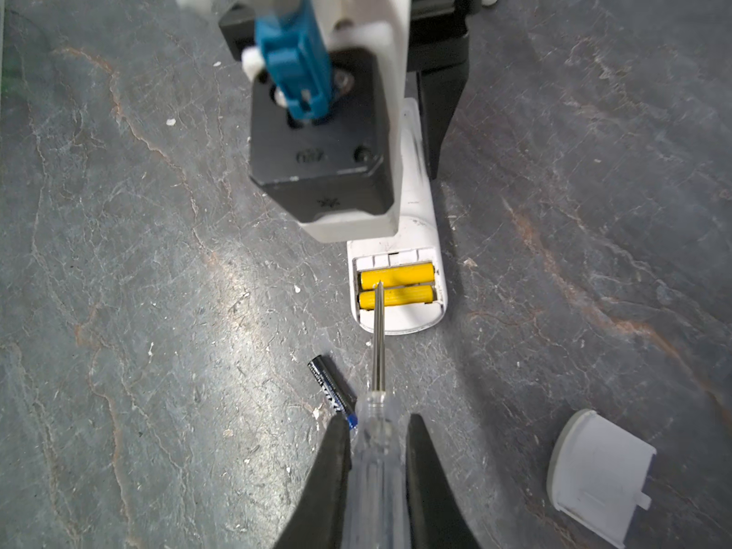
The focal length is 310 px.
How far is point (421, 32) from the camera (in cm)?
12.0
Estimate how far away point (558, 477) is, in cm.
15.8
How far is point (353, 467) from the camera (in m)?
0.074
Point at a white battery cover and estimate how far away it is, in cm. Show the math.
Location: (600, 475)
Edges: (574, 519), (628, 431)
Size in the image = √((628 − 574)² + (519 − 431)²) = 103 px
True size ≈ 5.0 cm
Depth = focal length × true size / size in the image = 310 × 5.0 / 103 = 15.0 cm
